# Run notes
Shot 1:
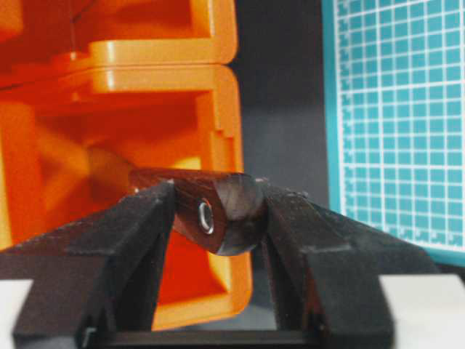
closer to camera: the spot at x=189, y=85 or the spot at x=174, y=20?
the spot at x=189, y=85
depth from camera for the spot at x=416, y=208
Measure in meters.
0.298 m
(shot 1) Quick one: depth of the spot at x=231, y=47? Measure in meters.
0.194 m
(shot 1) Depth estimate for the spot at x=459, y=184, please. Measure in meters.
0.277 m
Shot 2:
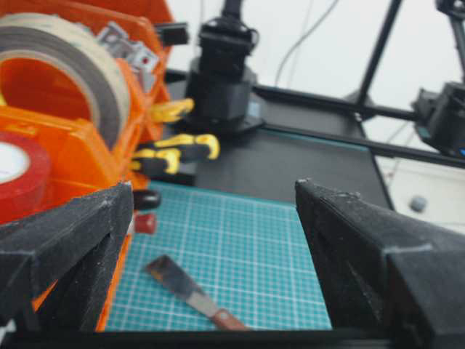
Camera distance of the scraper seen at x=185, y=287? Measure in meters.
0.558 m
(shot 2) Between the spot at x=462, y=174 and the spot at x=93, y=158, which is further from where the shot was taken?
the spot at x=462, y=174
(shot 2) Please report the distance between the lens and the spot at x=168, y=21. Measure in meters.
0.560 m
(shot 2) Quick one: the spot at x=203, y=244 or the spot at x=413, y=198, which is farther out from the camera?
the spot at x=413, y=198
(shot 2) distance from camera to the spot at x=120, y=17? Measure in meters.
0.457 m
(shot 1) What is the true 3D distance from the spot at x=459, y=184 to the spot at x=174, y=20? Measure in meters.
0.192 m
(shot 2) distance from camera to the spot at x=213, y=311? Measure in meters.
0.536 m
